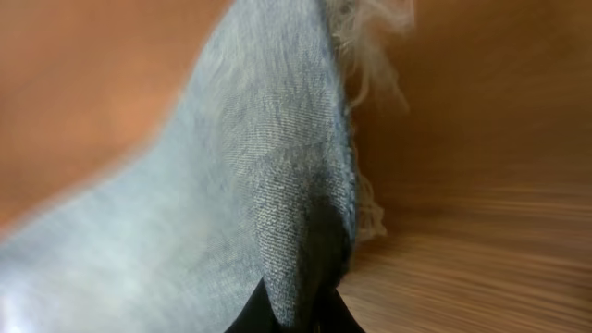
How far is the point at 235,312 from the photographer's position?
19.6 centimetres

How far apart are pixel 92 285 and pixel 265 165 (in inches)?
10.54

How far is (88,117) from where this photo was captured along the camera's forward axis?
320mm

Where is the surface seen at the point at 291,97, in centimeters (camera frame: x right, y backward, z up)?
(-0.1, -17.2, 3.9)

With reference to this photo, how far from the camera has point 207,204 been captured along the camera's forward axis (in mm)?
214

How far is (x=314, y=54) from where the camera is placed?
0.534ft

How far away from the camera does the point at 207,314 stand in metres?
0.214

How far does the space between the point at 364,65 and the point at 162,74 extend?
0.572ft

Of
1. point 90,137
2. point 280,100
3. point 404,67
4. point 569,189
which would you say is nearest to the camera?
point 569,189

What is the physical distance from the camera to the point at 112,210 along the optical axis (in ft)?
0.957

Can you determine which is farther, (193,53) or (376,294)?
(193,53)

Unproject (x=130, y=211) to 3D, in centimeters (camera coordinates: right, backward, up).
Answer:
(-14.8, -27.3, -4.2)

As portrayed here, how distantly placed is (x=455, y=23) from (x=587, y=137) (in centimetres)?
6.6

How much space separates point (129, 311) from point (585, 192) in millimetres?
325

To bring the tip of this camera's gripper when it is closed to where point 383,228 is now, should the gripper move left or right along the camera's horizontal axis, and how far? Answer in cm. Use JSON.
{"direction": "right", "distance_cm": 4.4}

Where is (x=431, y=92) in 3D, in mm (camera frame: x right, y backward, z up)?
(62, -135, 33)

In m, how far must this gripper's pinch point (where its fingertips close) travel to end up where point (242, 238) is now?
0.104

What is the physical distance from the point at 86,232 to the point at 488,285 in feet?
1.194

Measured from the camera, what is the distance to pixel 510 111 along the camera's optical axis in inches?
4.68

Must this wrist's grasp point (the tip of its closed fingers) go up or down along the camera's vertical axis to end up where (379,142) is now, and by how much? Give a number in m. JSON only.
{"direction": "up", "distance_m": 0.046}

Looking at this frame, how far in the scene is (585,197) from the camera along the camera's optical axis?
10.7 centimetres

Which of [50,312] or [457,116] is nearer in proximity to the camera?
[457,116]

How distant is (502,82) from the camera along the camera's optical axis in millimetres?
120

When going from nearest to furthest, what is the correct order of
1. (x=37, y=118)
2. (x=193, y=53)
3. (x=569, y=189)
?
1. (x=569, y=189)
2. (x=193, y=53)
3. (x=37, y=118)

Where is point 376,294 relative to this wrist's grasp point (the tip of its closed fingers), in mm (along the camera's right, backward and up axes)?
(42, -54, -29)

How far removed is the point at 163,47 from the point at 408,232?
23.1 centimetres

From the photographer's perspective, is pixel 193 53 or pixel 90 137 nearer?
pixel 193 53
